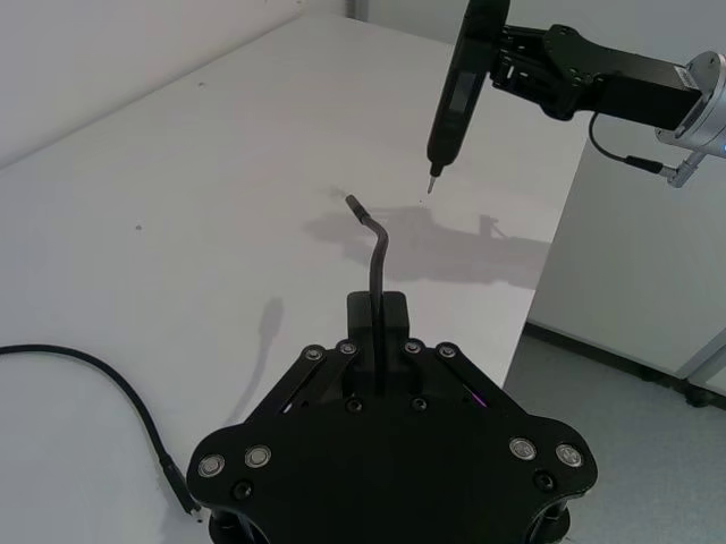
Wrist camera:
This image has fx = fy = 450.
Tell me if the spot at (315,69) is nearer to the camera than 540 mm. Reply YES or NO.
NO

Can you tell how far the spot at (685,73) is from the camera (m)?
~0.292 m

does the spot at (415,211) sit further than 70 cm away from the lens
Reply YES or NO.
NO

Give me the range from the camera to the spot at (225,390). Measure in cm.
~30.9 cm

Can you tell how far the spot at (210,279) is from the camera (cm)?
~37.4 cm

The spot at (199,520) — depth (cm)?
~24.6 cm

